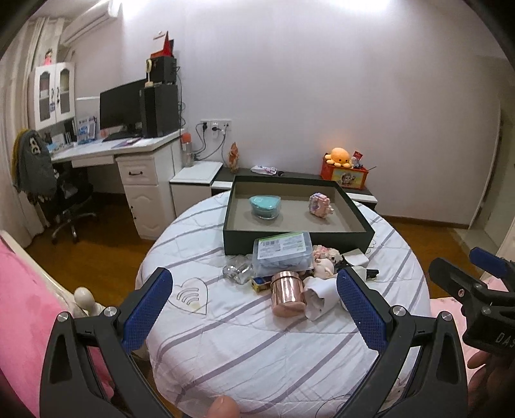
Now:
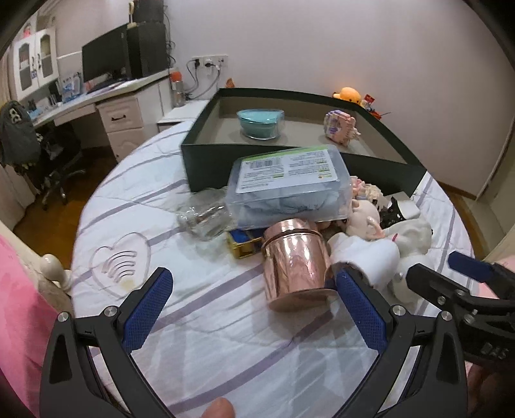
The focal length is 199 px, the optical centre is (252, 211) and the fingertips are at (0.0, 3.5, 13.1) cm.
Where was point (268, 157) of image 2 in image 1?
[272, 239]
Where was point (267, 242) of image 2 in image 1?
[272, 282]
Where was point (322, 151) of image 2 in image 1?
[300, 235]
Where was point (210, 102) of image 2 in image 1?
[231, 191]
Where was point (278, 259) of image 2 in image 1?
[277, 290]
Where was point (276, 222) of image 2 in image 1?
[277, 273]
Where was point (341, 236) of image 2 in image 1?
[310, 277]
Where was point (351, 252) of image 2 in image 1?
[312, 285]
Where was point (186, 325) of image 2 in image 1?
[232, 323]
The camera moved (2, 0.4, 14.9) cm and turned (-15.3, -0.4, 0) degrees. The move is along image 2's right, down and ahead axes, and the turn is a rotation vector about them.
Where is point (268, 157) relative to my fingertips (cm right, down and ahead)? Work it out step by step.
In image 1: (272, 239)
Lens distortion: small
With the camera's turn undone = (272, 239) rotated by (15.3, 0.4, 0) degrees = (273, 186)
Parallax in y = 186 - 157 = 29 px
Pixels from centre = 186 - 211 = -25 px
Depth = (focal length * move down - pixels from centre * move ahead) / parallax = (199 * 0.4 - (-25) * 14.9) / 29 = (79.6 - (-372.5)) / 29 = 452.1 / 29 = 15.6 cm
Right of the camera ≈ 1.3 cm
Down from the camera ≈ -4.4 cm
From the fingertips = (right, down, depth) - fingertips = (1.3, -4.4, 15.6) - (0.0, 3.5, 13.1) = (1.3, -7.9, 2.5) cm
Between the fingers? no
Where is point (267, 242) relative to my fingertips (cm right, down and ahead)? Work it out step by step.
In image 1: (272, 282)
Lens distortion: too large to triangulate
Depth by eye ≈ 13.0 cm
Right of the camera = (x - centre x) * depth / focal length = (267 - 252) * 13.0 / 199 = 1.0 cm
Down from the camera = (y - centre y) * depth / focal length = (242 - 211) * 13.0 / 199 = 2.0 cm
From the fingertips = (right, down, depth) - fingertips = (1.0, 2.0, 13.0) - (0.0, 3.5, 13.1) = (1.0, -1.5, -0.1) cm
Between the fingers? maybe
